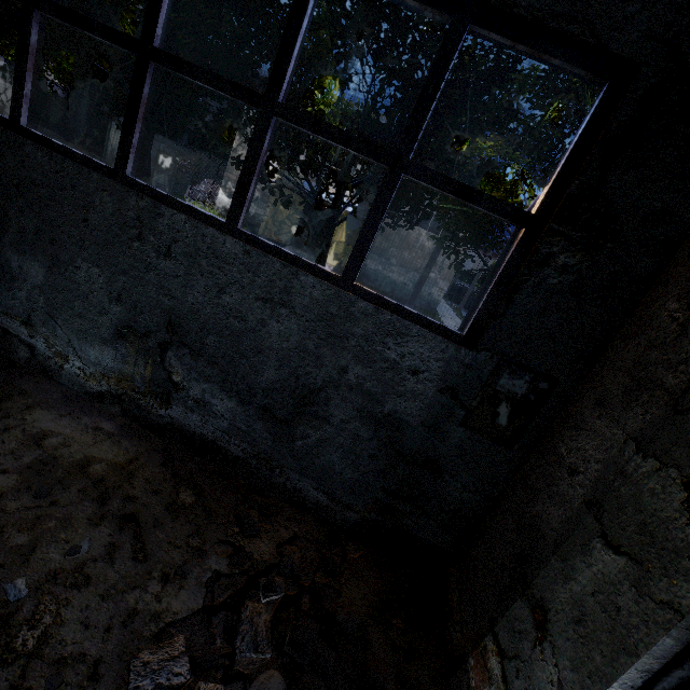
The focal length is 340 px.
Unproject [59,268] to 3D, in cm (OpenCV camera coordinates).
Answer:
(-325, -87, 394)

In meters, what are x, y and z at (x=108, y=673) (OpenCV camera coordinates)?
(-1.54, 2.14, 2.25)

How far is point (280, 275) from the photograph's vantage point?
3475 millimetres

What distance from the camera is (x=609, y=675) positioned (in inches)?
72.4

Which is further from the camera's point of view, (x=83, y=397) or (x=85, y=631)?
(x=83, y=397)

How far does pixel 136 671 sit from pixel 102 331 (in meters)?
3.24

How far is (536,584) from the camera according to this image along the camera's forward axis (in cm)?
260

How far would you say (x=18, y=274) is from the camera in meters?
4.06

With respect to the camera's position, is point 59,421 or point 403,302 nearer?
point 59,421

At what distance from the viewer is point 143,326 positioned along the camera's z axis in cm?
391

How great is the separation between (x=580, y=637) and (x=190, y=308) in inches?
163

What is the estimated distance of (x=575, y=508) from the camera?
2588 millimetres

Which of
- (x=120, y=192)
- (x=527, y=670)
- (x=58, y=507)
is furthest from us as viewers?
(x=120, y=192)

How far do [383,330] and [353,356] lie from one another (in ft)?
1.35

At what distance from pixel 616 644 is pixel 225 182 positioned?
2974cm

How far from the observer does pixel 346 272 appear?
3.39 m

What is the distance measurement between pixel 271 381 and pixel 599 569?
3.07 m

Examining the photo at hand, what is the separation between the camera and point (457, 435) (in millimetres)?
3527

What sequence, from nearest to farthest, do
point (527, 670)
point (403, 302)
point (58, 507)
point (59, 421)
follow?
1. point (527, 670)
2. point (58, 507)
3. point (59, 421)
4. point (403, 302)

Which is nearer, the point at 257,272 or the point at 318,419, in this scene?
the point at 257,272

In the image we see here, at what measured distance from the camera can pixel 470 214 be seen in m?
8.92

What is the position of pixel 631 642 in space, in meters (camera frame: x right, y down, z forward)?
(1.51, 1.56, 1.82)

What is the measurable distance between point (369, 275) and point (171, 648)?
24.6m
